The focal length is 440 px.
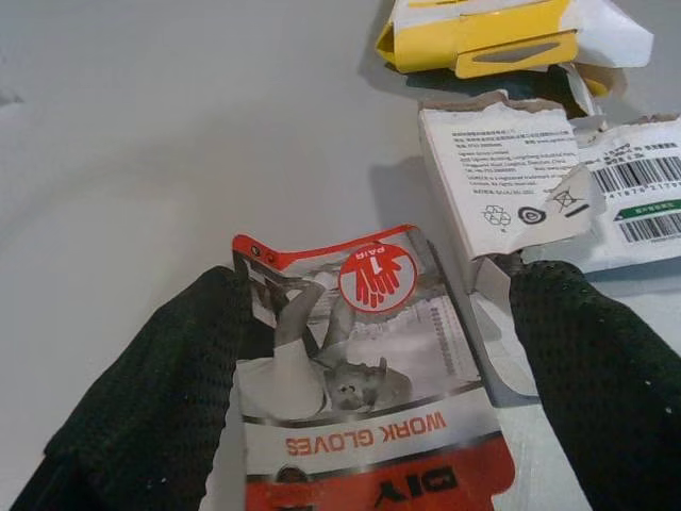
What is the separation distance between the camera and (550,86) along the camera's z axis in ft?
0.653

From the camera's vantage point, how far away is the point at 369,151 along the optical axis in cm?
19.3

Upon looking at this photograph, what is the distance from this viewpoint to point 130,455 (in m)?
0.056

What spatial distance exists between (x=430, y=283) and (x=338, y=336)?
3.8cm

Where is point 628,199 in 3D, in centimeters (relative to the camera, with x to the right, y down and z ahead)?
(9.9, -1.9, 14.9)

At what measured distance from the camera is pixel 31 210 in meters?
0.168

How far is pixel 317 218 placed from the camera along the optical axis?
0.559 ft

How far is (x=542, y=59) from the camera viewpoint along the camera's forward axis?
0.179m

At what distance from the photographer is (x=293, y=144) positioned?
19.4 centimetres

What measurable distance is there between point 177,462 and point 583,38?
205mm

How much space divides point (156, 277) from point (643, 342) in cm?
14.3

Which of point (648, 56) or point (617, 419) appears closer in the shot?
point (617, 419)

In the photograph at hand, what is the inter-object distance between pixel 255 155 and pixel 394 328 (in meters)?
0.099

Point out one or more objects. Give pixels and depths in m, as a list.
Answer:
- glove packet (367, 373): 0.134 m

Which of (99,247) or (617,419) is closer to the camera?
(617,419)

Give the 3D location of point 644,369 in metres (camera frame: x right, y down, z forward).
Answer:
(0.043, 0.016, 0.061)

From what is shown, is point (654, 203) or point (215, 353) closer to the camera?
point (215, 353)

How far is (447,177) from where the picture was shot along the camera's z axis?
5.74 inches
